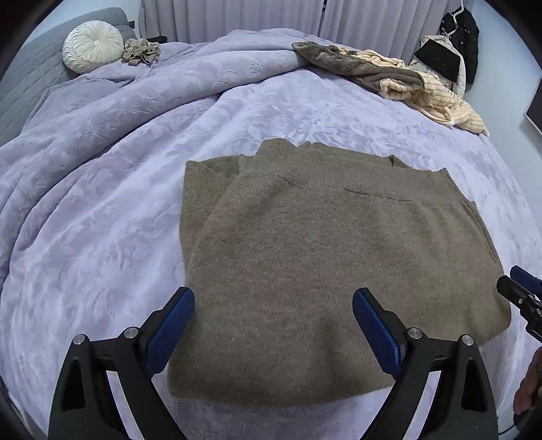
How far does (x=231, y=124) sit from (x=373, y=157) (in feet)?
0.723

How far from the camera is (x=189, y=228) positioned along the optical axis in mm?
180

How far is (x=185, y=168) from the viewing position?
0.702 feet

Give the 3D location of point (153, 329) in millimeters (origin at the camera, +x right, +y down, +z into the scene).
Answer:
(-49, 41, 69)

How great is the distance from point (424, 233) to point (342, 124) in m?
0.216

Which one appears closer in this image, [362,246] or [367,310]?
[367,310]

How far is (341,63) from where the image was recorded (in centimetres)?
40.7

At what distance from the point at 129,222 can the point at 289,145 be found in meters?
0.213

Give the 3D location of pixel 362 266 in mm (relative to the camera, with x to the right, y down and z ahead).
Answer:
(82, 32, 178)

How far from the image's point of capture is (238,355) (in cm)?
13.3

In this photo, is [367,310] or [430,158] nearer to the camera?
[367,310]

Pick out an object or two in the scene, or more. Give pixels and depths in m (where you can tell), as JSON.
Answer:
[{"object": "grey headboard", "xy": [24, 85]}, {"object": "olive-brown knitted sweater", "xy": [339, 264], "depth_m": 0.179}, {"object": "small crumpled beige garment", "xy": [141, 51]}, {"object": "round white cushion", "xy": [93, 46]}, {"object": "lilac blanket", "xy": [102, 254], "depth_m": 0.165}]

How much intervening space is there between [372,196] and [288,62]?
463 mm

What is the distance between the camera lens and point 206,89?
314 millimetres

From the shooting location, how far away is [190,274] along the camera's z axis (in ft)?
0.524

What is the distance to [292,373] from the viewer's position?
129 millimetres

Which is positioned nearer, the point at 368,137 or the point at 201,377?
the point at 201,377

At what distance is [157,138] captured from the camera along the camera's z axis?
0.850 ft
